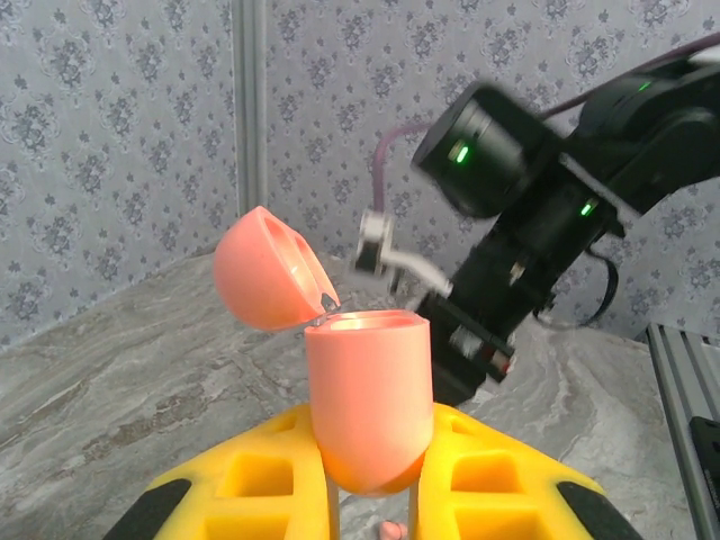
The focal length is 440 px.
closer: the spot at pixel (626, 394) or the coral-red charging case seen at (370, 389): the coral-red charging case seen at (370, 389)
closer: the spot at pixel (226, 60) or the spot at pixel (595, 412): the spot at pixel (595, 412)
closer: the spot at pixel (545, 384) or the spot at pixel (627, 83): the spot at pixel (627, 83)
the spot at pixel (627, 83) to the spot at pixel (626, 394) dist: 405 millimetres
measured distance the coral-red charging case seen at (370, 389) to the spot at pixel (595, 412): 522 millimetres
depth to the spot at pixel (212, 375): 492 millimetres
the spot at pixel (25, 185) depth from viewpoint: 494 millimetres
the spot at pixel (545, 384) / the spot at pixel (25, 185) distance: 647 millimetres
